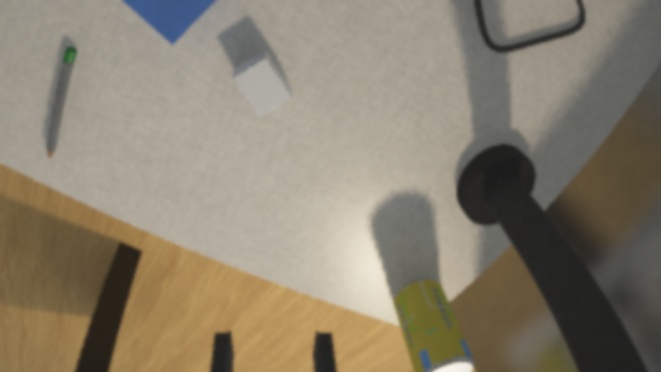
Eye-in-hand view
In the real scene, the pencil seen at <60, 99> and the can seen at <431, 335> are separated by 16.7 inches, point to point.
For point <83, 250> versus the pencil seen at <60, 99>, the deeper object is point <83, 250>.
Along the camera's viewing axis, the can seen at <431, 335> is 15.2 inches out.
Of point <577, 63> and the block seen at <263, 83>, the more distant from the viewpoint is point <577, 63>.
Measured from the camera, point <543, 58> is 12.5 inches away.
By my estimate, point <555, 141> is 14.7 inches from the camera.
Comparing how far point <69, 114> and point <616, 99> are from the camera, the nearer is point <69, 114>.
The z-distance from the camera to point <27, 238> is 54.2 inches.
